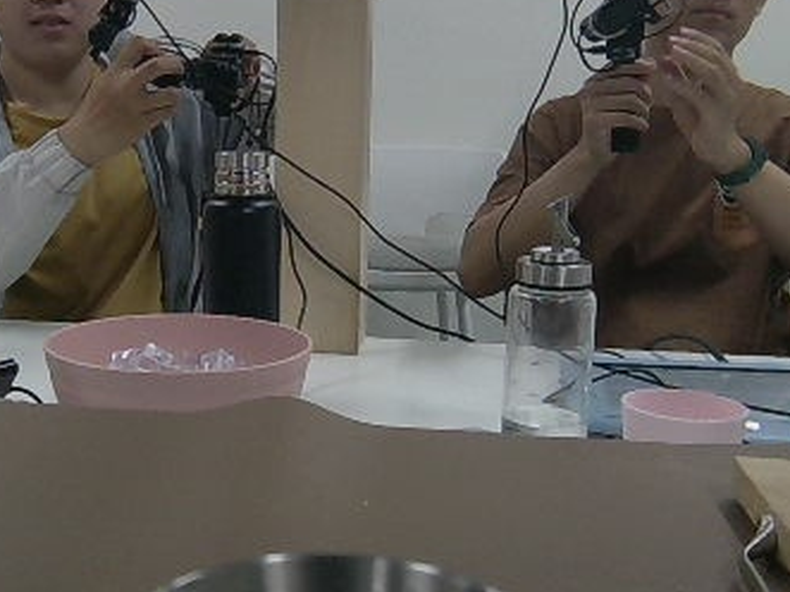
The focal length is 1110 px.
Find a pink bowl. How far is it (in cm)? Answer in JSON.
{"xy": [168, 390], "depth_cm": 71.6}
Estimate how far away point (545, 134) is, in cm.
152.5
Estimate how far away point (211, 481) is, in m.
0.501
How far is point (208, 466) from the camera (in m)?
0.519
